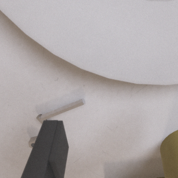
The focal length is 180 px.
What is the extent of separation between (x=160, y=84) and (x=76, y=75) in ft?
0.211

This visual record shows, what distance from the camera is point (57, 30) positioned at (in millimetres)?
105

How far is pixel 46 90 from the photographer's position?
15.7 centimetres

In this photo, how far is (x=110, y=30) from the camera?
10.6cm

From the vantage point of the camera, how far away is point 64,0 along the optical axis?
102 millimetres

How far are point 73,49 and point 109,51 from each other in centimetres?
2.1

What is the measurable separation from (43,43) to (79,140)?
115 millimetres

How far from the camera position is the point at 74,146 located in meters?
0.197

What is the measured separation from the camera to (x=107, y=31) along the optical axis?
106 millimetres

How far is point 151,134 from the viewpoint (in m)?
0.169

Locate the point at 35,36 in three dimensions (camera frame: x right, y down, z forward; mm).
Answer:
(-29, -29, 104)

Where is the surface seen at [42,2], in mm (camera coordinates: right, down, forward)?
(-25, -46, 100)

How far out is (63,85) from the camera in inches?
5.96

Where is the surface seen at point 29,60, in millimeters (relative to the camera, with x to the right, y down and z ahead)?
(-44, -21, 143)

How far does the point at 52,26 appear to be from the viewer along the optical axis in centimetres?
10.4

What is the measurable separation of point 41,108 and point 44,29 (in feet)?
0.281
